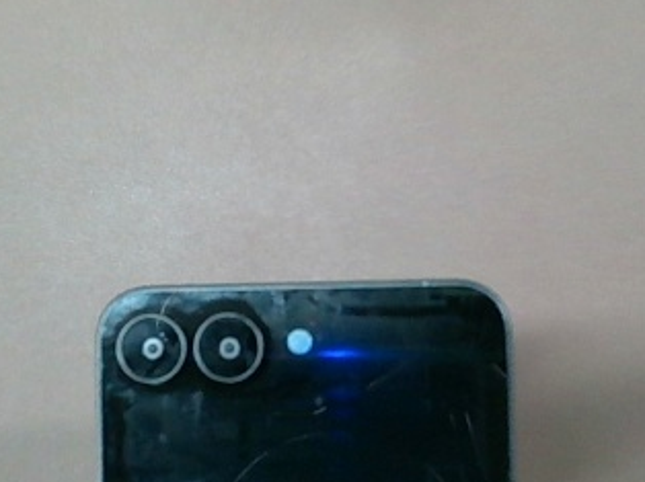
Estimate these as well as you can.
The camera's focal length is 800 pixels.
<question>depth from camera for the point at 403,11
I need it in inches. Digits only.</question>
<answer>11</answer>
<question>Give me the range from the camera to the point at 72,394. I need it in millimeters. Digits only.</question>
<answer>285</answer>
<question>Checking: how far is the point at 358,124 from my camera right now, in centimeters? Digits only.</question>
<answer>28</answer>
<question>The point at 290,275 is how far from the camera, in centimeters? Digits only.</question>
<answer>28</answer>
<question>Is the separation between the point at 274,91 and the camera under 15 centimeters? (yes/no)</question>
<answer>No</answer>
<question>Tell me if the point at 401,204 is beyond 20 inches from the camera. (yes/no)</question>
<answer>No</answer>
